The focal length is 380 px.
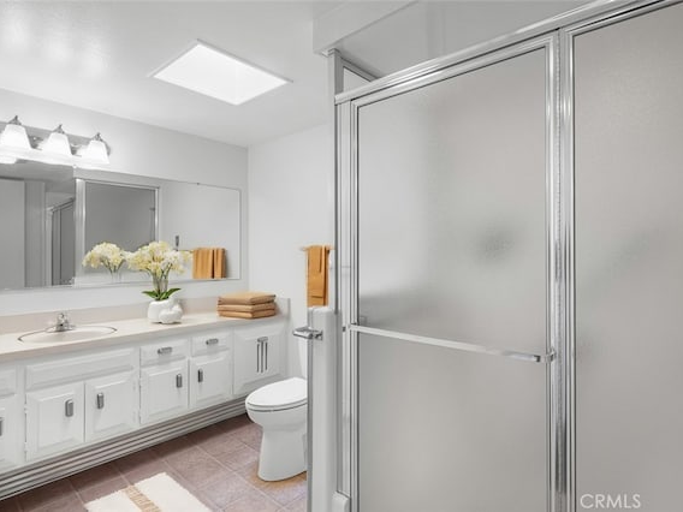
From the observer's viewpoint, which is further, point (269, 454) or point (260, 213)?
point (260, 213)

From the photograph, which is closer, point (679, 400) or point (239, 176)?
point (679, 400)

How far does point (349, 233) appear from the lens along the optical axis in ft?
5.27

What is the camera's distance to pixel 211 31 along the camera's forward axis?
1.79 m

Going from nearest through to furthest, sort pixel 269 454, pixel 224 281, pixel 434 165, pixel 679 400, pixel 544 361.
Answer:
pixel 679 400 → pixel 544 361 → pixel 434 165 → pixel 269 454 → pixel 224 281

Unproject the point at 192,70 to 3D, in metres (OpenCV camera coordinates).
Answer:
(-0.89, -1.11, 2.29)

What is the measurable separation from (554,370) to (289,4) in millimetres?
1701

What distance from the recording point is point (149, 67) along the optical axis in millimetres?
2121

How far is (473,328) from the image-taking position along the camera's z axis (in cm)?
121

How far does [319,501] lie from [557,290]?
51.6 inches

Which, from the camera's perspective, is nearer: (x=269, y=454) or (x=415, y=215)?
(x=415, y=215)

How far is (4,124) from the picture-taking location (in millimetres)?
2355

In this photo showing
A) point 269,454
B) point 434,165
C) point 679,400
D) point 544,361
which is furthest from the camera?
point 269,454

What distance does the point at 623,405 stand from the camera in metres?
0.96

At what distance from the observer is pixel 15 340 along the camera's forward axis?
2.23 meters

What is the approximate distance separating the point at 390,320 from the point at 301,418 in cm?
117

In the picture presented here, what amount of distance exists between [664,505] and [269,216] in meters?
3.06

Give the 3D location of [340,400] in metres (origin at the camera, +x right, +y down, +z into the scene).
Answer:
(0.00, 0.60, 1.59)

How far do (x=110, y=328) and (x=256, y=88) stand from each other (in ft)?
6.21

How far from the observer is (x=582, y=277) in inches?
40.0

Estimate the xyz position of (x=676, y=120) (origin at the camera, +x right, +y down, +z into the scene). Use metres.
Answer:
(0.78, -0.32, 0.90)

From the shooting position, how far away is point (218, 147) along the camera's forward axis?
348 cm

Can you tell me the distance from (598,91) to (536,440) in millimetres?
959
